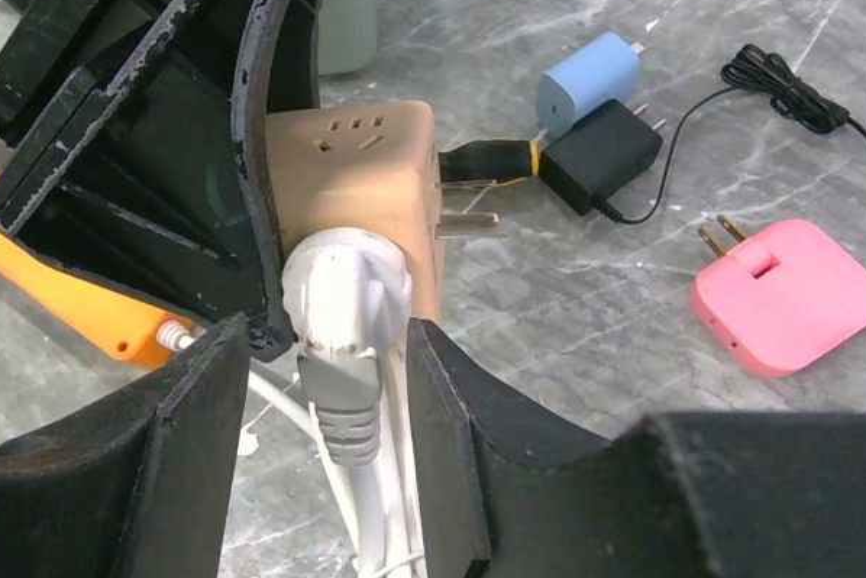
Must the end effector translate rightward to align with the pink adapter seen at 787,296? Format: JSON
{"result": true}
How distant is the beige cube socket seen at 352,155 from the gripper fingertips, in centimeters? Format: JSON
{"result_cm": 4.8}
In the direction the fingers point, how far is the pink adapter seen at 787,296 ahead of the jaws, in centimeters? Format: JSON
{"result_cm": 8.1}
